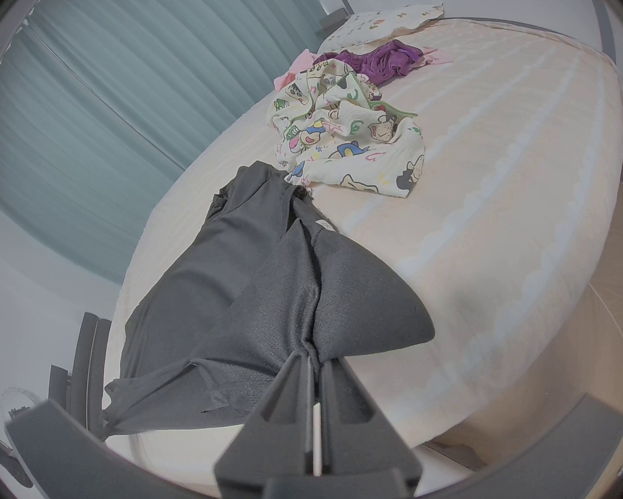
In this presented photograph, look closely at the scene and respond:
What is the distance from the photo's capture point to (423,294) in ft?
0.41

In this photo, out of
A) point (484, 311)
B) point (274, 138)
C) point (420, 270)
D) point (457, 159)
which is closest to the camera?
point (484, 311)

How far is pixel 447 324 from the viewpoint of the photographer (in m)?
0.11

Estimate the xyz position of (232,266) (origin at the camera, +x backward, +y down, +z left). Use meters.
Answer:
(-0.217, 0.020, 0.092)

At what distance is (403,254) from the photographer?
147 millimetres

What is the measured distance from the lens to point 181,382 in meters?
0.17

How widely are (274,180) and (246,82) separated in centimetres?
149.5

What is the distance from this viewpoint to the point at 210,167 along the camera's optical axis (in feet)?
2.15

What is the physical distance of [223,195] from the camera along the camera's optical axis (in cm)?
35.3

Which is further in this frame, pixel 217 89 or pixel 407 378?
pixel 217 89

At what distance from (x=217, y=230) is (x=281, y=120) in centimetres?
22.3

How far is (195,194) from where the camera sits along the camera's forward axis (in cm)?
56.6

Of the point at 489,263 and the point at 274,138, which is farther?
the point at 274,138

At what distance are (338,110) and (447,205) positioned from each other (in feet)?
0.53

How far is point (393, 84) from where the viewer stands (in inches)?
11.73

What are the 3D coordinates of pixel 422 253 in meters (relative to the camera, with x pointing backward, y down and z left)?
(-0.139, 0.003, -0.087)

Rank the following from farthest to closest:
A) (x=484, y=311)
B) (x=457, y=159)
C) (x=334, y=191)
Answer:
1. (x=334, y=191)
2. (x=457, y=159)
3. (x=484, y=311)

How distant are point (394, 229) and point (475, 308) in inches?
3.56

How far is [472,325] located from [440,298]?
28 mm

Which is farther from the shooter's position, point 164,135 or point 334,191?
point 164,135

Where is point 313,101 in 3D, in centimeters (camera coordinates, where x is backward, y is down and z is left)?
(-23.4, -21.1, -0.3)

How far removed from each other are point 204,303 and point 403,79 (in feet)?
1.74

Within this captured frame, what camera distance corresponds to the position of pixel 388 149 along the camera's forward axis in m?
0.19
